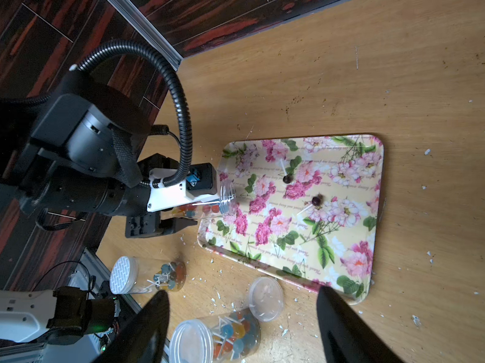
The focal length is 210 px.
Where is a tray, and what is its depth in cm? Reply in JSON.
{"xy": [307, 255], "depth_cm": 29.3}
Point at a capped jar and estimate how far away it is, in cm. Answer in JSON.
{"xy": [145, 277], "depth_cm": 35.0}
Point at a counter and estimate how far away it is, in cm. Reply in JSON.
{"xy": [419, 95], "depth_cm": 28.1}
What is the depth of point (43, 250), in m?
0.613
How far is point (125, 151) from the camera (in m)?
0.180
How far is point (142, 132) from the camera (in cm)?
19.0
